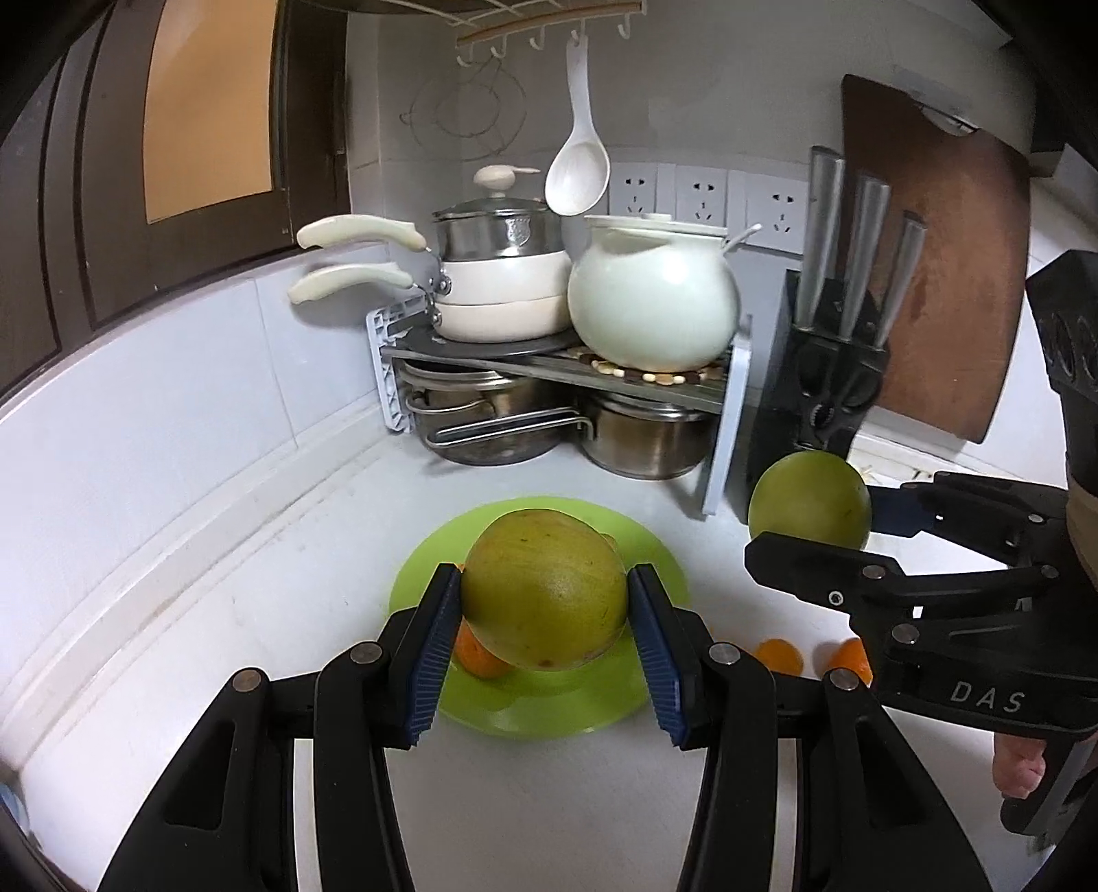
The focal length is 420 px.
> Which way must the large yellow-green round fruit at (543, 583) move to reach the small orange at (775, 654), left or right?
right
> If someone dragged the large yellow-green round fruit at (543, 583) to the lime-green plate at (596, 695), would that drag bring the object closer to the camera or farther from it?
farther
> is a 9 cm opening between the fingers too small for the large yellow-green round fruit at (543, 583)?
nope
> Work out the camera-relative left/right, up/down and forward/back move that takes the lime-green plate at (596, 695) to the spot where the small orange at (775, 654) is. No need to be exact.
12 cm to the right, 2 cm up and 0 cm back
